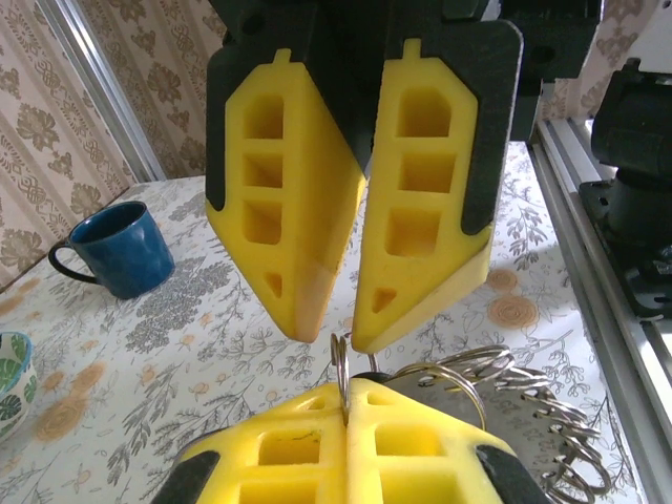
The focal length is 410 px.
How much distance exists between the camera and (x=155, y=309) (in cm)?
45.2

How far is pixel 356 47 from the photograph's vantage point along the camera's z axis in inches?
4.18

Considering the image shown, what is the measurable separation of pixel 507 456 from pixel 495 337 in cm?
28.2

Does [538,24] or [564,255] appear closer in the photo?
[538,24]

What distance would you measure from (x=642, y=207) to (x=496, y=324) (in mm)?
156

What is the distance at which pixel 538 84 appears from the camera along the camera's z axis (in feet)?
0.374

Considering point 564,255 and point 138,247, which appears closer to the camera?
point 564,255

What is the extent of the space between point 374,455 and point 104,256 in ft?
1.491

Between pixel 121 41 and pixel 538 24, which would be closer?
pixel 538 24

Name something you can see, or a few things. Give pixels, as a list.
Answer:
- thin silver keyring [340, 358]
- coiled wire [572, 446]

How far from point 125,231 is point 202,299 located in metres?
0.109

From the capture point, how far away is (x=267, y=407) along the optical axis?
316 mm

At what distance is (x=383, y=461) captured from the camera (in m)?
0.061

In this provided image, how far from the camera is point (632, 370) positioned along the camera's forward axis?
0.281 m

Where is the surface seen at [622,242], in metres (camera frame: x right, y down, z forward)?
(0.253, -0.010, 0.363)

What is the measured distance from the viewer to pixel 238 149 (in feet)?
0.311

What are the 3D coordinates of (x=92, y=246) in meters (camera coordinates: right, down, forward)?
(-0.259, -0.007, 0.426)

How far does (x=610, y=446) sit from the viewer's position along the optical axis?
241 millimetres
